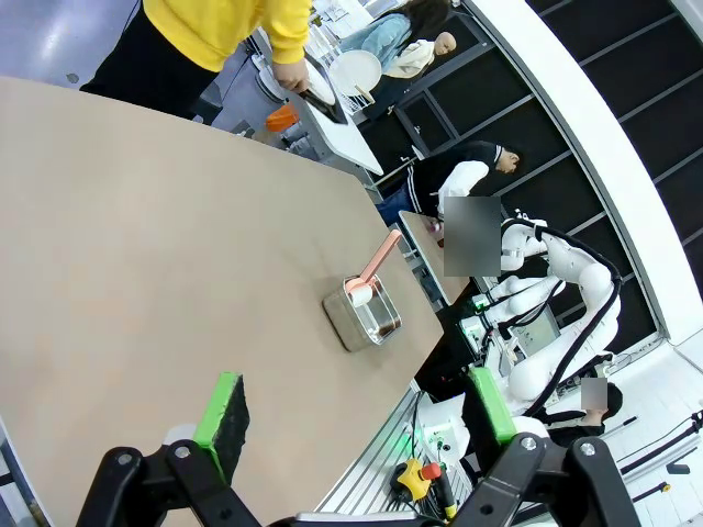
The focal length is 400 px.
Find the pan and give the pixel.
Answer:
[363, 314]

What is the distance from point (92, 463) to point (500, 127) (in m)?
4.478

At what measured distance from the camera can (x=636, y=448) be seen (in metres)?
2.320

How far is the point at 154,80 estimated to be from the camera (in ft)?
2.777

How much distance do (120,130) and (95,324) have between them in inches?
10.99

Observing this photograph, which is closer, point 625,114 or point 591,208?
point 625,114

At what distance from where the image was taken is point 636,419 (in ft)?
8.631

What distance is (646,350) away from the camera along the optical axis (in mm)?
3457

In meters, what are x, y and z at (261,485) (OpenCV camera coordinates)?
(-0.092, 0.225, 0.367)

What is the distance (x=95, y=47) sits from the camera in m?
1.626

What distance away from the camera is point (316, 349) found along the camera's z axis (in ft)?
1.934

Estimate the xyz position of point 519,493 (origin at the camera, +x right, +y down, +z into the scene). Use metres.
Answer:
(0.039, 0.052, 0.077)

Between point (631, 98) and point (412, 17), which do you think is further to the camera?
point (631, 98)

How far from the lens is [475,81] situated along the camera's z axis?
3.931 m

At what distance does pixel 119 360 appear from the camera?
309mm

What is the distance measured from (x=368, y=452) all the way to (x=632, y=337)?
4.249m

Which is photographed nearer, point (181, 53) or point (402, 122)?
point (181, 53)

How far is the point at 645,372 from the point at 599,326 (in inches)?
134.14
